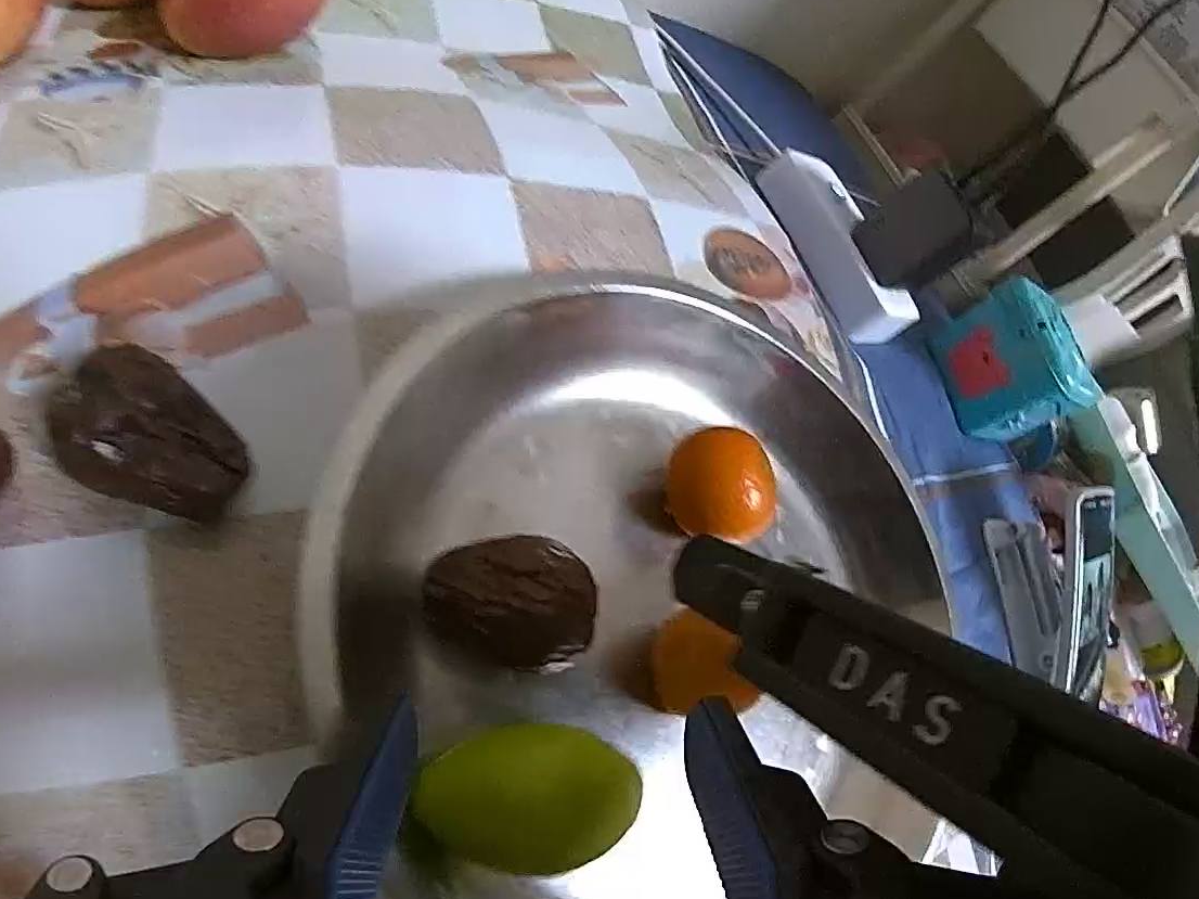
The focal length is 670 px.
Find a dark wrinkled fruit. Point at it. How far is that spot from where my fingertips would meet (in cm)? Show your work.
Where the fingertips would meet: at (542, 705), depth ≈ 13.1 cm
Dark wrinkled fruit: at (508, 601), depth ≈ 15.6 cm
Ahead = object depth - fingertip depth = 15.6 - 13.1 = 2.5 cm
Right of the fingertips ≈ -0.8 cm
Down from the fingertips ≈ -1.8 cm
Total distance = sqrt(ahead^2 + right^2 + down^2) = sqrt(2.5^2 + (-0.8)^2 + (-1.8)^2) = 3.2 cm
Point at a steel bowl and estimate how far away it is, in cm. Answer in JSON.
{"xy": [813, 375], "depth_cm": 22.9}
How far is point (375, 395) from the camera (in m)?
0.151
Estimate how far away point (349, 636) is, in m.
0.140
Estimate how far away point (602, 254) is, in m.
0.236
